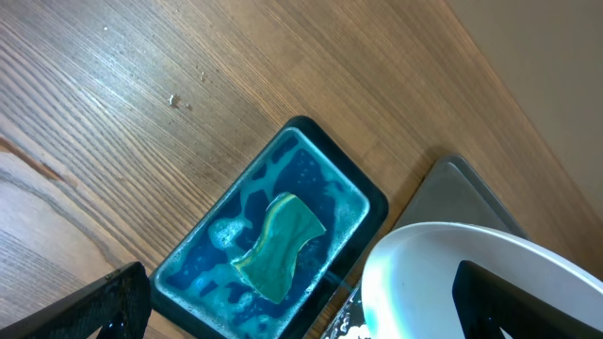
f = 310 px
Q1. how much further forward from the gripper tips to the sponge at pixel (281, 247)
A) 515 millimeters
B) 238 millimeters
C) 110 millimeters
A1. B)

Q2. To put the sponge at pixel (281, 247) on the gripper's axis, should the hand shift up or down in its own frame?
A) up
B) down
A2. B)

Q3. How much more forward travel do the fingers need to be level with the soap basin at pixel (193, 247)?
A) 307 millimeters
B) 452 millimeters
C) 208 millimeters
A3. C)

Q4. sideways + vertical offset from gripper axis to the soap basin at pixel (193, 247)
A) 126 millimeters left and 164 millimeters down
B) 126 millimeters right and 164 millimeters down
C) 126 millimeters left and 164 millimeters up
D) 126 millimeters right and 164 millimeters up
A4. A)

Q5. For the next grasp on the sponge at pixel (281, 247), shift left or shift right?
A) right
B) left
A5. B)

